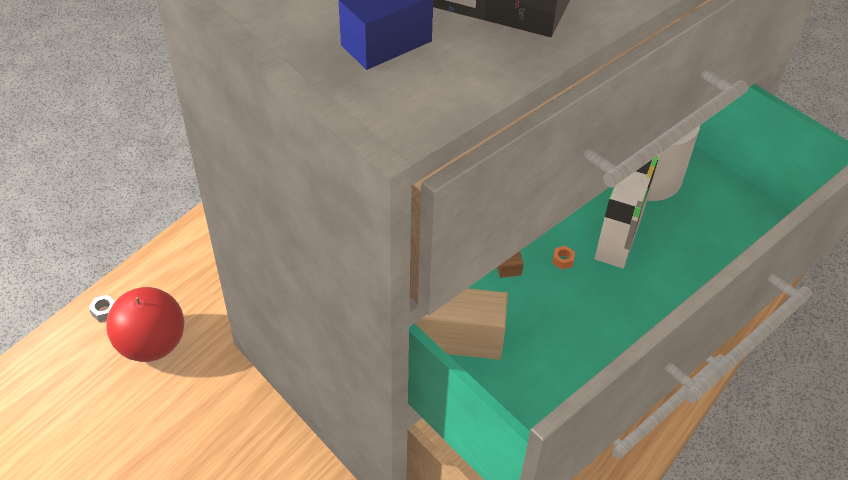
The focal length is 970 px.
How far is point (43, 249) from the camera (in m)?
1.959
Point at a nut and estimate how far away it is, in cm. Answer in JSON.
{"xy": [565, 253], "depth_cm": 93.9}
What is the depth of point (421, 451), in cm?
87.2
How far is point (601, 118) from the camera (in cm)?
70.7
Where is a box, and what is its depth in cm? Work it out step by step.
Location: (624, 215)
Opposite edges: (608, 201), (642, 212)
Apparent span = √((642 - 608)² + (212 - 201)²) = 36 px
True span ≈ 3.2 cm
Depth = focal length · true span / apparent span = 970 · 3.2 / 36 = 86.2 cm
